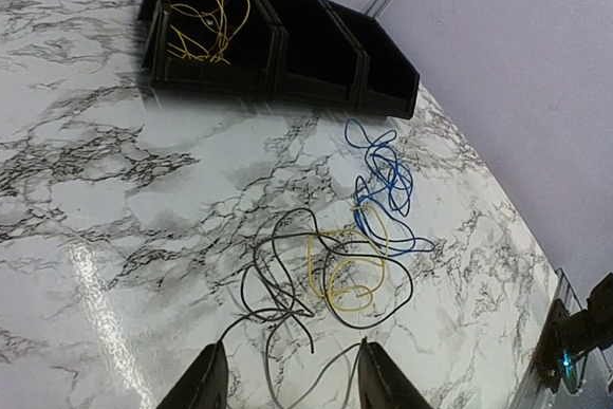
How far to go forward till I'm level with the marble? 5.6 inches.
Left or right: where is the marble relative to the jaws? Left.
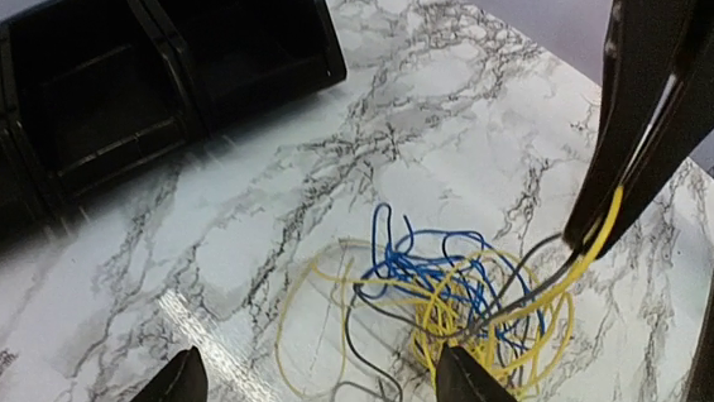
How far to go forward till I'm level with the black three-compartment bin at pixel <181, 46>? 8.2 inches.
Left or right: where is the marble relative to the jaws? Right.
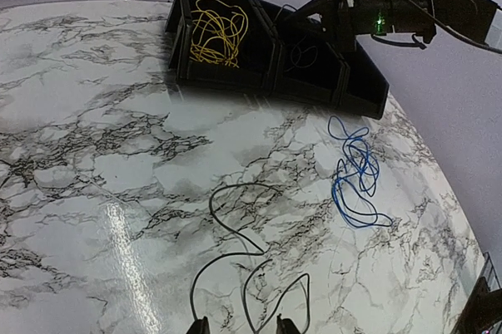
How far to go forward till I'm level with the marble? 6.4 inches.
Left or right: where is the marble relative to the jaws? Left.
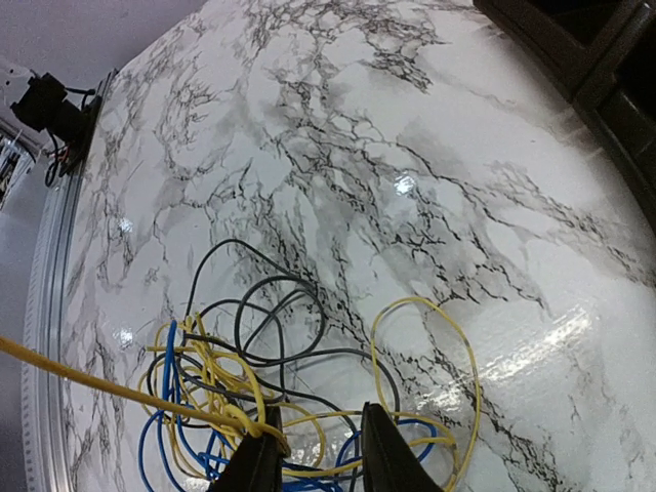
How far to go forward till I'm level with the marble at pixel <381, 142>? 6.0 inches.
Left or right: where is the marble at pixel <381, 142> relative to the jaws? Right.
